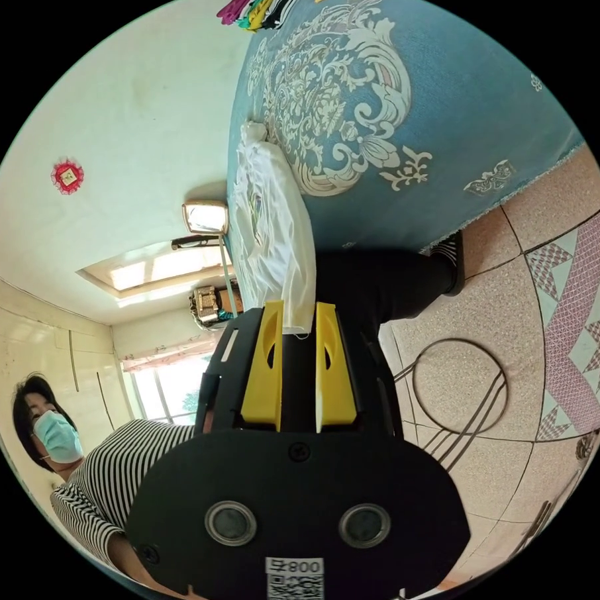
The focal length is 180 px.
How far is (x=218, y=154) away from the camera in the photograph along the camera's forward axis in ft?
3.025

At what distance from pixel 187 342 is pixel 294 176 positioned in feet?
12.548

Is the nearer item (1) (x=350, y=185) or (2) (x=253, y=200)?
(1) (x=350, y=185)

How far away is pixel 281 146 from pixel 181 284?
2.833m

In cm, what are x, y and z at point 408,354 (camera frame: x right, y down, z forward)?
(53.7, 26.3, 79.3)

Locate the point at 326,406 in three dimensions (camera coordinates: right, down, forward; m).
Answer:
(0.010, 0.039, 0.061)

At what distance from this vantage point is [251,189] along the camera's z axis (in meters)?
0.549

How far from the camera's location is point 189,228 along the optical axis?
142.5 centimetres

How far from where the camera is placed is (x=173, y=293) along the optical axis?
2724mm

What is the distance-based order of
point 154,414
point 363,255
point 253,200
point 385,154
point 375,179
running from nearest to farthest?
point 385,154
point 375,179
point 363,255
point 253,200
point 154,414

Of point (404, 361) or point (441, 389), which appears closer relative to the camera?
point (441, 389)

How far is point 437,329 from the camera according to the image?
2.064ft

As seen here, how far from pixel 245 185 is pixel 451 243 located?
2.461ft

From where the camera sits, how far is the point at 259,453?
0.041 meters

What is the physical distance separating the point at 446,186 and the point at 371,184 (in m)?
0.104

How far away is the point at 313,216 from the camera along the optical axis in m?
0.260

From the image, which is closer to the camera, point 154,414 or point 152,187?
point 152,187

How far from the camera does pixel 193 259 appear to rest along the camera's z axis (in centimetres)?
216.7

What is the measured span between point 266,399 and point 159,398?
14.577 ft

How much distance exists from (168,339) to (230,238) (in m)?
2.902

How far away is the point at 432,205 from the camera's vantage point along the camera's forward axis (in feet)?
0.665

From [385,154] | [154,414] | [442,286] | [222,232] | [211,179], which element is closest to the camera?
[385,154]

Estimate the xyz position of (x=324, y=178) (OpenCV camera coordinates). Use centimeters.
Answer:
(2.9, -14.8, 19.8)
